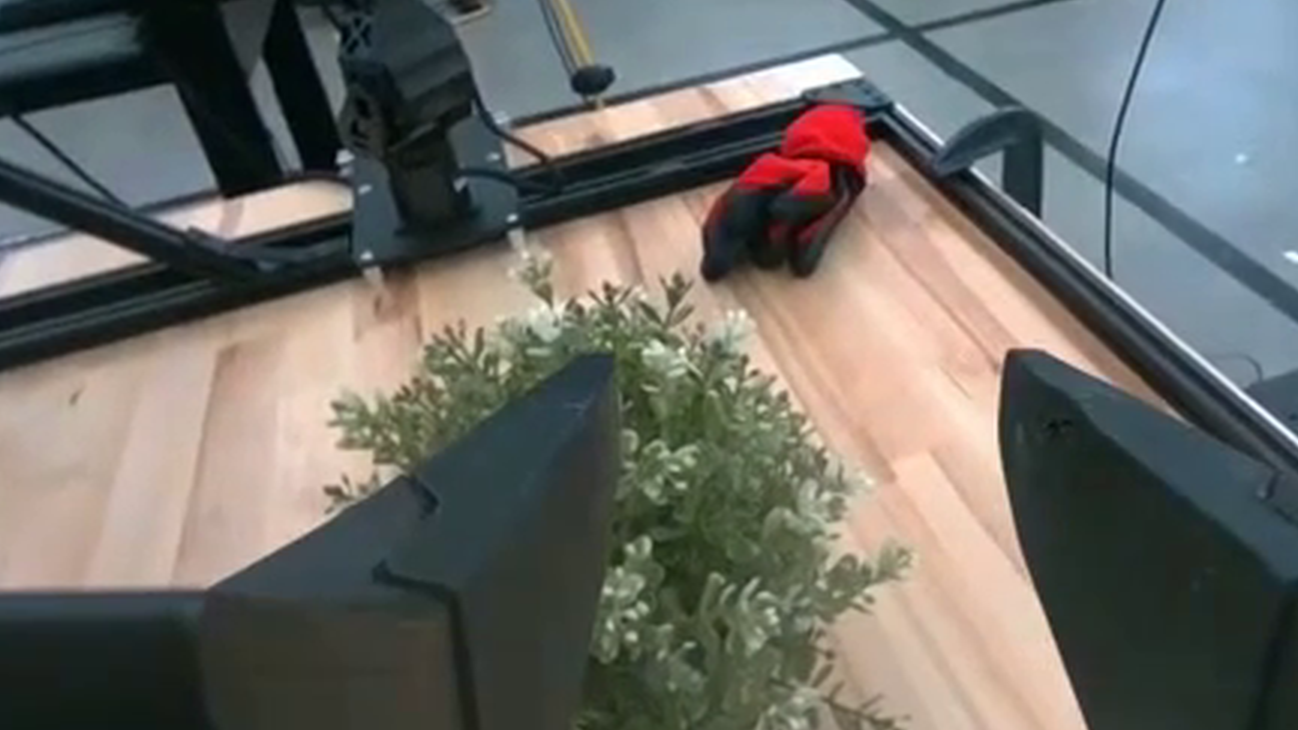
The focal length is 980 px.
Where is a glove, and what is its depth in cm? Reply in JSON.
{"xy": [782, 205], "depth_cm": 64.7}
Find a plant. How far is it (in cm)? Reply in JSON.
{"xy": [737, 581], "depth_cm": 27.2}
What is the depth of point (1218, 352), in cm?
178.7
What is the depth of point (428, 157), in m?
0.707
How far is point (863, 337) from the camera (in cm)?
60.5
